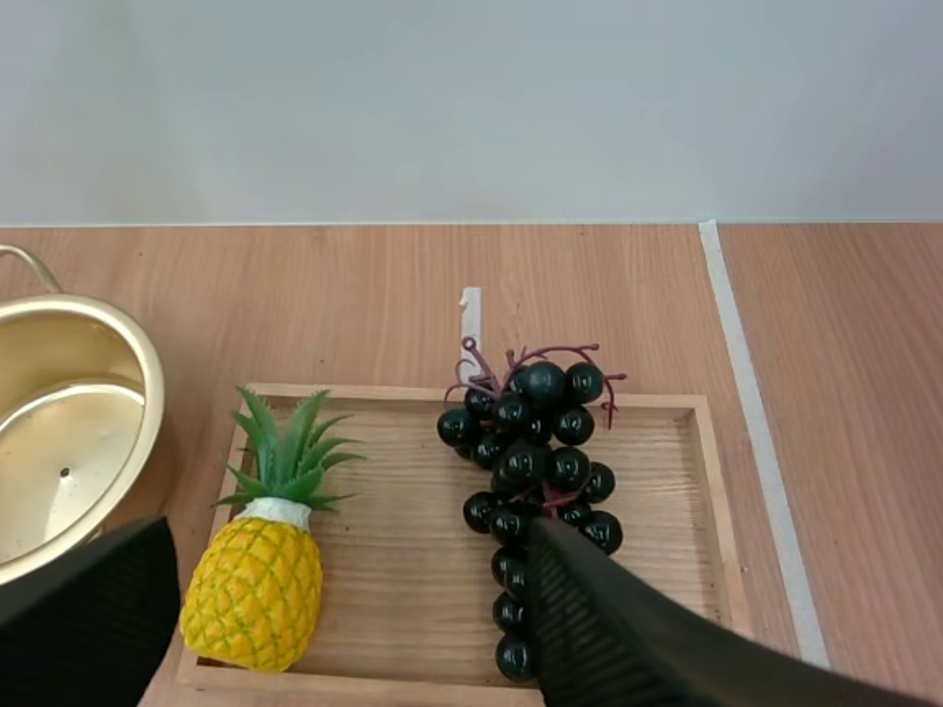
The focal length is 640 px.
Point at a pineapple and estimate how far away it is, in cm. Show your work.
Pixel: (252, 596)
Endpoints: (237, 663), (305, 400)
Span in pixels = sqrt((305 - 237)**2 + (663 - 400)**2) = 272 px
True span ~ 12.2 cm
Depth = focal length * true span / span in pixels = 640 * 12.2 / 272 = 28.7 cm
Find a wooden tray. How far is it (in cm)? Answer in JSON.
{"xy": [406, 635], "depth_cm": 30.7}
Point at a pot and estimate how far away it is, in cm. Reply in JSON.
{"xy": [31, 400], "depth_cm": 38.5}
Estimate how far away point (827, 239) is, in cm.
42.2
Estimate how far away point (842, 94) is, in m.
0.350
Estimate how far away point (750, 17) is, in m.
0.316
